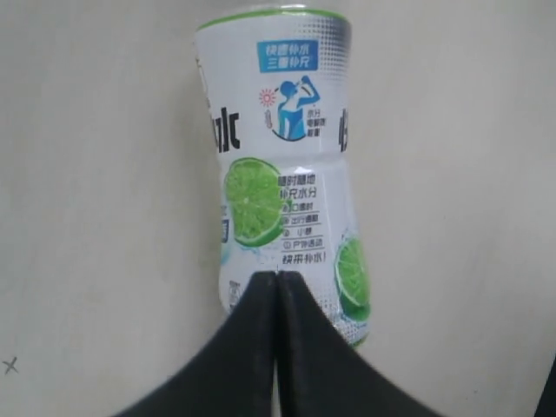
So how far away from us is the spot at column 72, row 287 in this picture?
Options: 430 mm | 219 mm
219 mm
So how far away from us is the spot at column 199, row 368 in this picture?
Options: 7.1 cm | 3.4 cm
7.1 cm
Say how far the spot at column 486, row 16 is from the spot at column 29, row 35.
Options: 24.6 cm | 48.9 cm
24.6 cm
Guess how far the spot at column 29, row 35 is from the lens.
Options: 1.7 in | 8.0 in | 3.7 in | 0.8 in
8.0 in
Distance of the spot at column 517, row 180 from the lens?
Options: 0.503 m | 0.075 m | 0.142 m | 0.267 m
0.267 m
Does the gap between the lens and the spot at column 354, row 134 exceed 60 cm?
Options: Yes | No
No
